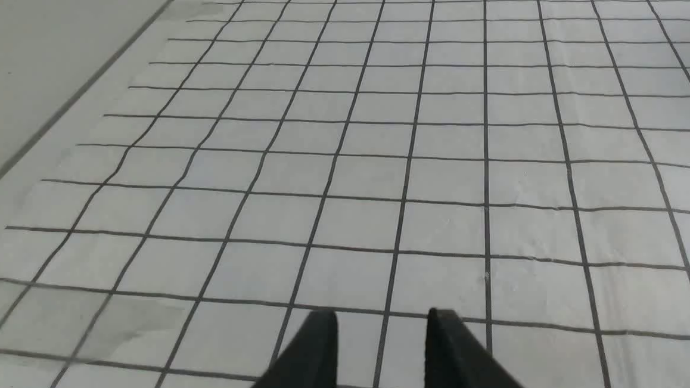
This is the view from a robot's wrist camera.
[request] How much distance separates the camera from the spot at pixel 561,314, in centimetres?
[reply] 25.6 centimetres
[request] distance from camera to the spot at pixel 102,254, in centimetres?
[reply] 31.5 centimetres
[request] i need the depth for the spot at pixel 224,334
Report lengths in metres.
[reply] 0.267 metres
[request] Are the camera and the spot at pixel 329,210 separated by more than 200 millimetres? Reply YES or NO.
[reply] YES
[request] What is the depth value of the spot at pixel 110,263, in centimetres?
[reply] 30.9 centimetres
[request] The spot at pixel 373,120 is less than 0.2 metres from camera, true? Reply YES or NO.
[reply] NO
